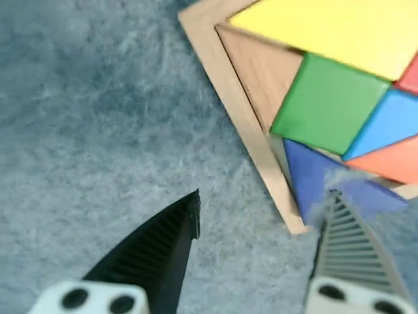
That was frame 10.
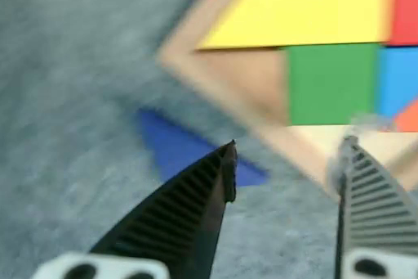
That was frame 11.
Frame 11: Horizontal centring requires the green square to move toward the left.
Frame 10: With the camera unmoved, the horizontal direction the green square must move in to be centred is left.
